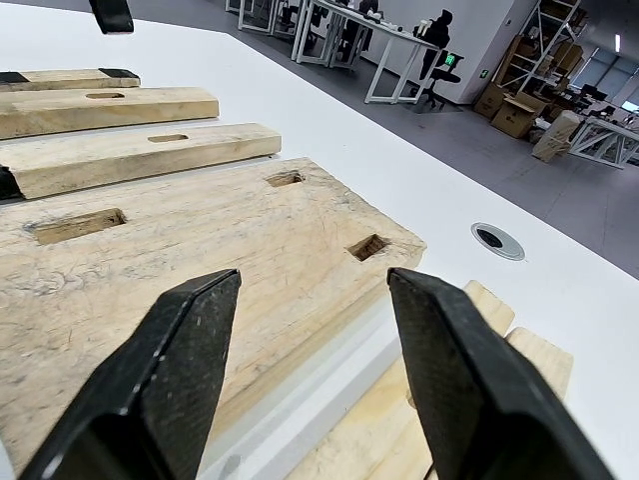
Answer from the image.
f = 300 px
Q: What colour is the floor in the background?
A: Grey.
Q: I'm trying to figure out if the board at (x=150, y=260) or the surface at (x=303, y=241) is closer to the camera. Which? Tell me briefly.
A: The board at (x=150, y=260) is in front.
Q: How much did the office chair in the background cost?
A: Can't tell from the photo.
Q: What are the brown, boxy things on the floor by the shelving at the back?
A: Cardboard boxes.
Q: Would you say the surface at (x=454, y=267) or the surface at (x=27, y=277) is farther from the camera? Tell me briefly.
A: Probably the surface at (x=454, y=267).
